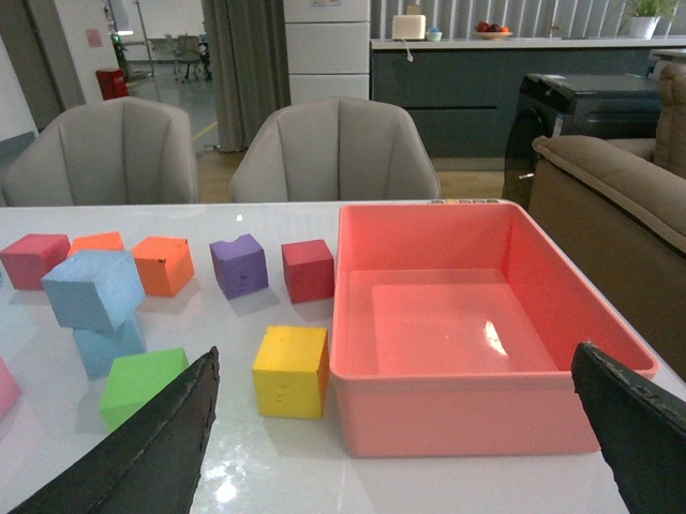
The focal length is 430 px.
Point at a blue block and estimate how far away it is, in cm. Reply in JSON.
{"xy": [93, 289], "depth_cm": 38.8}
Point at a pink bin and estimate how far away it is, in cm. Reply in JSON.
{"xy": [463, 313], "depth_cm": 53.6}
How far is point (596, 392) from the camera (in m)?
0.090
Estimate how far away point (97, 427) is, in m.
0.401
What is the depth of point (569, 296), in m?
0.432
